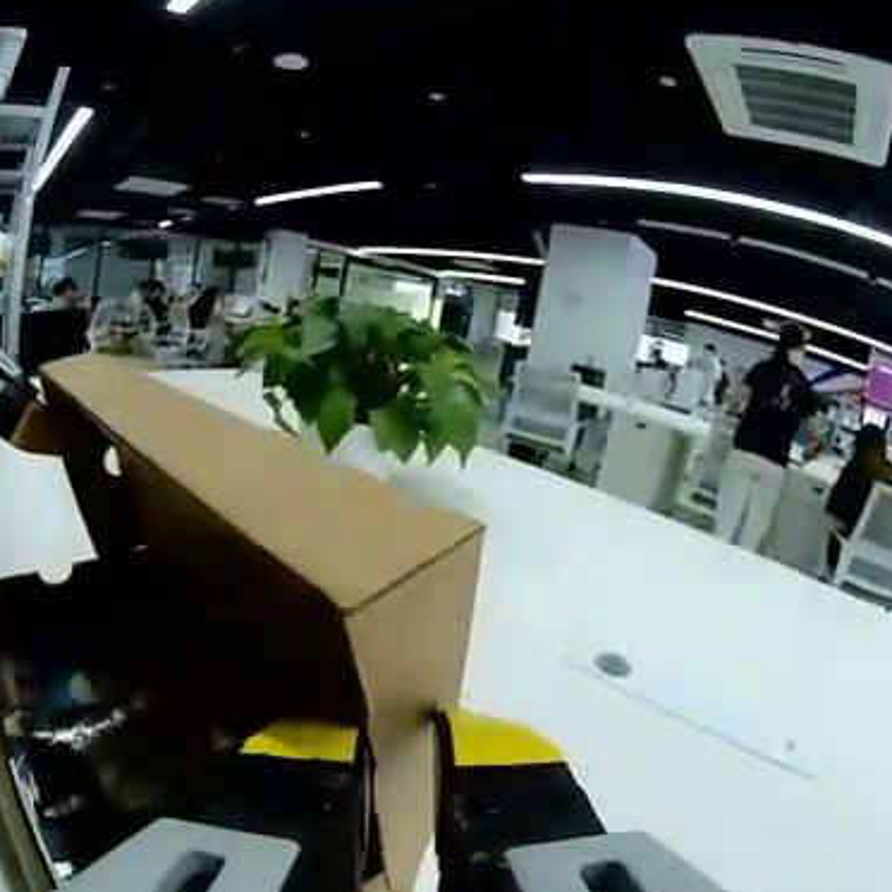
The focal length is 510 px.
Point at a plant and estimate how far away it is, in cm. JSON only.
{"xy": [355, 364], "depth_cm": 62.0}
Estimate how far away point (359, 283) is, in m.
5.706
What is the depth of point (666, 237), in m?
4.835
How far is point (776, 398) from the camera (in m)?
2.065
